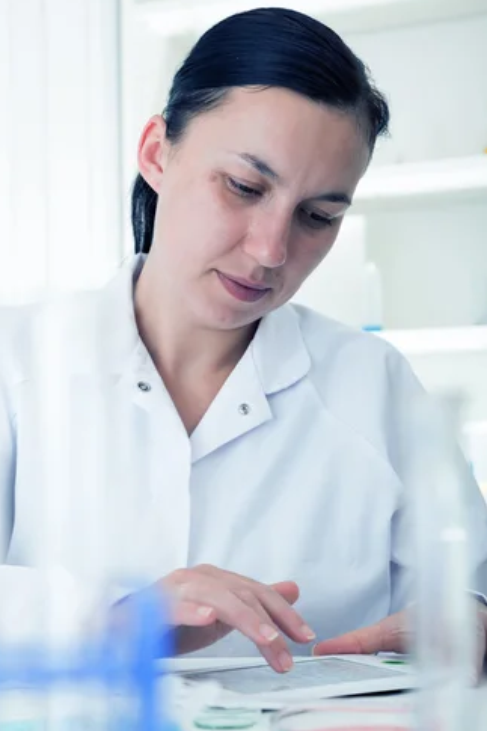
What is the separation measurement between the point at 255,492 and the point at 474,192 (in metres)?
1.40

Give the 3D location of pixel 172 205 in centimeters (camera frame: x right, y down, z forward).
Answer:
(-7, -16, 107)

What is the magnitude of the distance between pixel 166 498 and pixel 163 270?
0.26 meters

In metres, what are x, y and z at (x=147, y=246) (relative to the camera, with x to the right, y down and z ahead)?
(-0.12, -0.15, 1.29)

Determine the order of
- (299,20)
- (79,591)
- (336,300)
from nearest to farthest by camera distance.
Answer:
(79,591)
(299,20)
(336,300)

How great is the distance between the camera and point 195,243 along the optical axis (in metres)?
1.04

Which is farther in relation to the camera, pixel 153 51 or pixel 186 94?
pixel 153 51

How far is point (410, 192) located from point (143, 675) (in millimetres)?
2145

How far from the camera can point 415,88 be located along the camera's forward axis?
2465 millimetres

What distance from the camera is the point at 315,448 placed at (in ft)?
3.82

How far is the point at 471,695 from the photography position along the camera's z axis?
31cm

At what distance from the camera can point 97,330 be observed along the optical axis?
1.02 feet

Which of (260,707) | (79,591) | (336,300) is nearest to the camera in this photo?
(79,591)

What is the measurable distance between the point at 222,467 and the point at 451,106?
1.57 m

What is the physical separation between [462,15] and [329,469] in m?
1.62

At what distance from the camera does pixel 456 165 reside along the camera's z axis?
2.23m

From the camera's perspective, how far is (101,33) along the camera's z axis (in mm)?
575

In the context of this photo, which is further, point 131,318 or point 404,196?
point 404,196

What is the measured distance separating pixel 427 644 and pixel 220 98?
84cm

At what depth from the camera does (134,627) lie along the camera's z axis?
273 mm

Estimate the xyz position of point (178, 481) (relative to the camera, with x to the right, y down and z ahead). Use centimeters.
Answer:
(-7, 12, 106)

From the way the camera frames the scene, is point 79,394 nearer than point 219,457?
Yes

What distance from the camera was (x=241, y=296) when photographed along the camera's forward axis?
1040 millimetres
